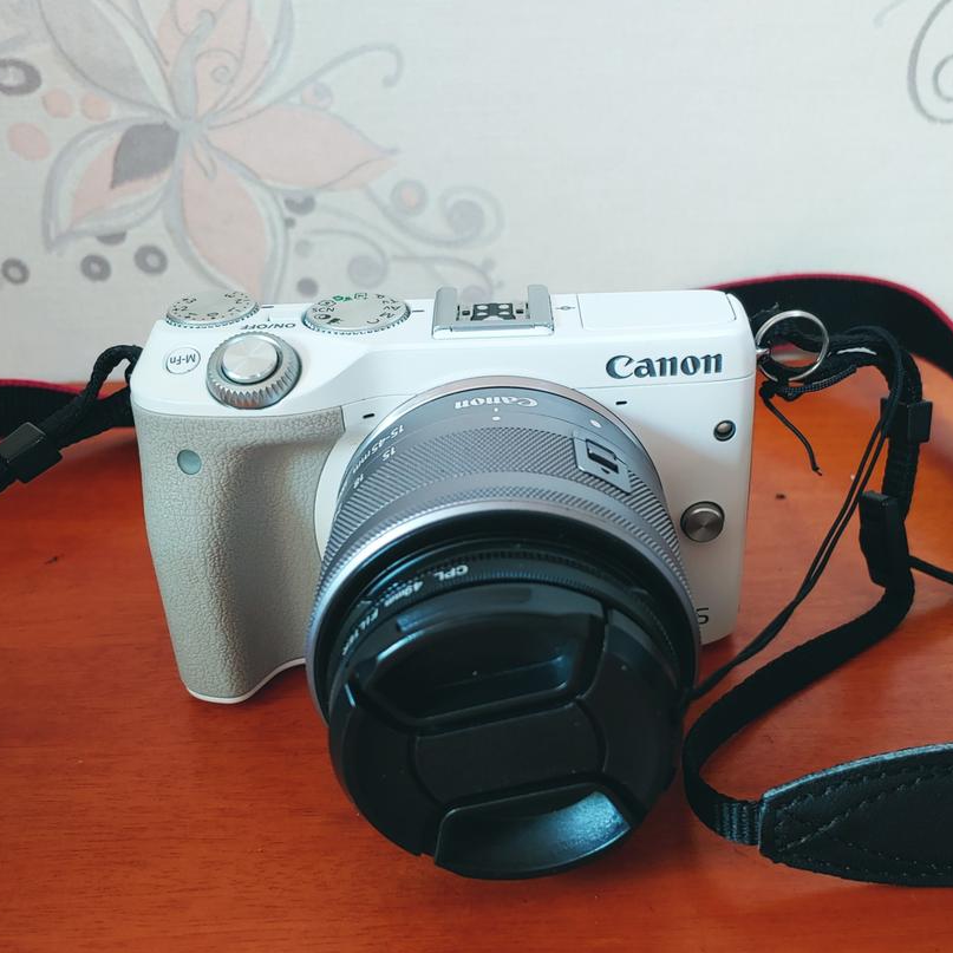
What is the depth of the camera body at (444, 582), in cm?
18.7
